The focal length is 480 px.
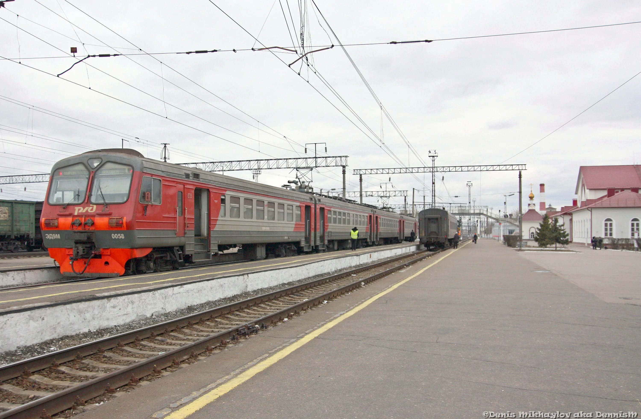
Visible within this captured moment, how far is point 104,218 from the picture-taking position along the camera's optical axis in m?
11.6

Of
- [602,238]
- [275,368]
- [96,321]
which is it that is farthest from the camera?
[602,238]

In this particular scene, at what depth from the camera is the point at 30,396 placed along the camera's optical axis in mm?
4312

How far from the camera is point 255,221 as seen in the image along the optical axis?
17828 millimetres

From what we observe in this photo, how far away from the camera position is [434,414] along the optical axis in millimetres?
3979

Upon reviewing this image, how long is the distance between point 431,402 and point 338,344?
234 cm

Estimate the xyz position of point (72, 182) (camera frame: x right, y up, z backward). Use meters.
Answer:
(-6.34, 0.68, -12.21)

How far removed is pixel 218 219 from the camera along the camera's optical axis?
1533 centimetres

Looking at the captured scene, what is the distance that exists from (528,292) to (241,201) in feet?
31.7

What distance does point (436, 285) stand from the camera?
1345cm

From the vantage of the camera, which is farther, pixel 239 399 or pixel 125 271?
pixel 125 271

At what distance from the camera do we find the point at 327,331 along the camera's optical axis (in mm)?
7355

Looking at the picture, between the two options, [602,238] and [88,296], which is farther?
[602,238]

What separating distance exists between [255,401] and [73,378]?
6.65ft

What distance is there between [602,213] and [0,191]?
2392 inches

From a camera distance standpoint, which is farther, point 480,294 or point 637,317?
point 480,294

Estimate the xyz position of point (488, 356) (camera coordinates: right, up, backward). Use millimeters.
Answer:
(2055, -1802, -5836)

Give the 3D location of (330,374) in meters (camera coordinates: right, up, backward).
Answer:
(0.11, -1.78, -5.13)

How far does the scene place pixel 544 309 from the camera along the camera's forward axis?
9.35m

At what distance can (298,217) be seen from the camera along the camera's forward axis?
2216 centimetres

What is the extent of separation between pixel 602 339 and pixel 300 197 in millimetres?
16669

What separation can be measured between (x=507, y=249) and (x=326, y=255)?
24.0 metres

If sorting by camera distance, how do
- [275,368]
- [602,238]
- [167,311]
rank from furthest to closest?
[602,238], [167,311], [275,368]
